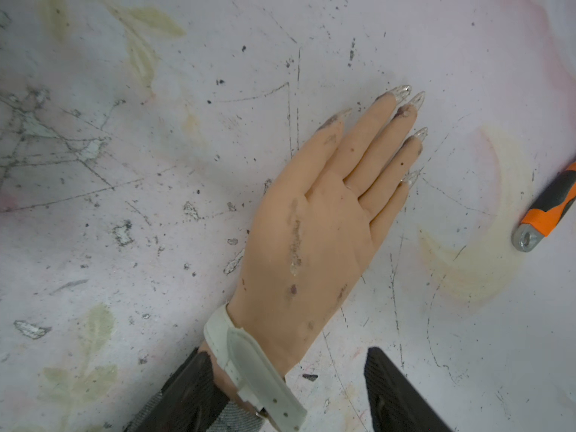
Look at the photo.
Input: Looking at this photo, which side of the orange-handled wrench at (543,213) holds the strap at (243,361), right or left?
Output: left
Input: First claim: the orange-handled wrench at (543,213) is nearer the camera than the strap at (243,361). Second claim: the strap at (243,361) is nearer the camera than the orange-handled wrench at (543,213). Which is false, the first claim or the second claim?
Output: the first claim
Input: Compared with the orange-handled wrench at (543,213), does the strap at (243,361) need the focus ring turned more toward minimum focus?
Output: yes
Input: A crop window is centered on the strap at (243,361). To re-center it on the orange-handled wrench at (543,213), which way should it slide, right or left?
Output: right
